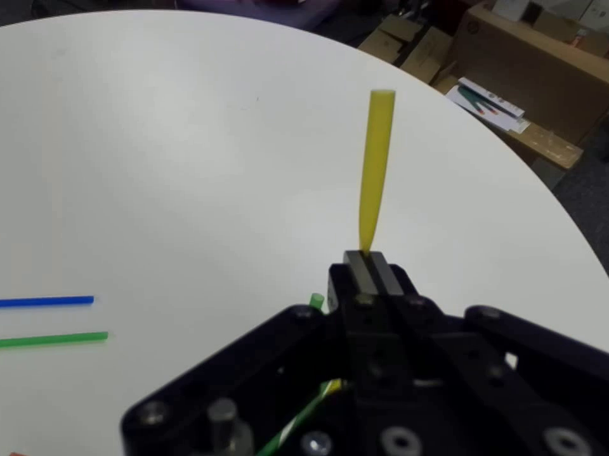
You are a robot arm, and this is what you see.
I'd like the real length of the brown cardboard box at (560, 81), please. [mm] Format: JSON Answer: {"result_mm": 597}
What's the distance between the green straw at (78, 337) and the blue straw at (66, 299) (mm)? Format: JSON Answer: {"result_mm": 50}
